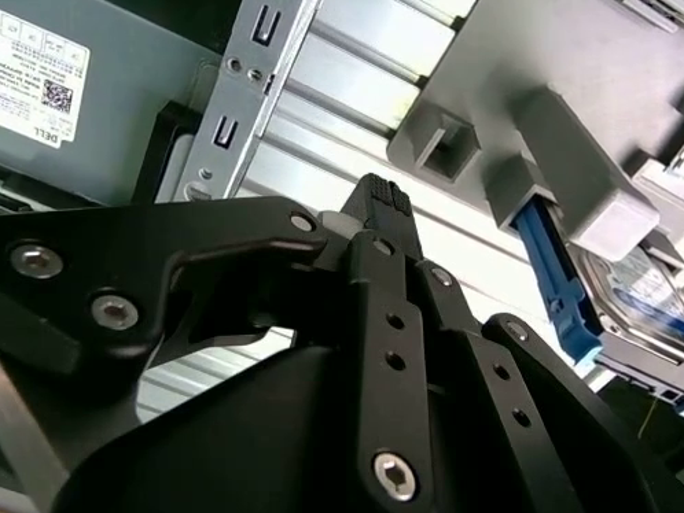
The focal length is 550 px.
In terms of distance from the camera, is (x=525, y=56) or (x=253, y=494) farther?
(x=525, y=56)

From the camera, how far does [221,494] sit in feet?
0.201

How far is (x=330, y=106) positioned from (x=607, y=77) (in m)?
0.171

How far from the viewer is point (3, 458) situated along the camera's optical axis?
0.078 metres

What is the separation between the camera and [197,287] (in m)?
0.096

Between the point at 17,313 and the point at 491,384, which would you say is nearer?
the point at 17,313

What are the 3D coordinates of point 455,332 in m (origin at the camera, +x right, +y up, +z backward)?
(0.022, -0.015, -0.105)

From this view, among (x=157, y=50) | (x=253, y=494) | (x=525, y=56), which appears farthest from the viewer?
(x=525, y=56)

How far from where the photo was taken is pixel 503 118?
1.122 feet

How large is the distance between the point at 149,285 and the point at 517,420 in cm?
6.1

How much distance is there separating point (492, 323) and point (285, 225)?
5.0 cm

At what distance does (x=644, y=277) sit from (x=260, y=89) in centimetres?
25.4

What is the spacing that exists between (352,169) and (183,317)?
28.9 centimetres

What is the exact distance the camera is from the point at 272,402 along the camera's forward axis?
3.02 inches

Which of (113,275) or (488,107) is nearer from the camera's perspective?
(113,275)

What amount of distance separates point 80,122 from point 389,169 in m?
0.219

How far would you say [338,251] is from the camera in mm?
125

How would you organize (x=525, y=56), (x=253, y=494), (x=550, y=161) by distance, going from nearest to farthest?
(x=253, y=494), (x=550, y=161), (x=525, y=56)

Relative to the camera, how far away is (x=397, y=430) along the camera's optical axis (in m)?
0.071

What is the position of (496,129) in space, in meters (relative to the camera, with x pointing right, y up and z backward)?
(0.099, 0.082, -0.347)

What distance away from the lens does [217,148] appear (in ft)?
0.602

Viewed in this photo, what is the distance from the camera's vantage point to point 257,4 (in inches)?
6.13

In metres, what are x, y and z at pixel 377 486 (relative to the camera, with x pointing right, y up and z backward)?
(0.004, -0.026, -0.062)
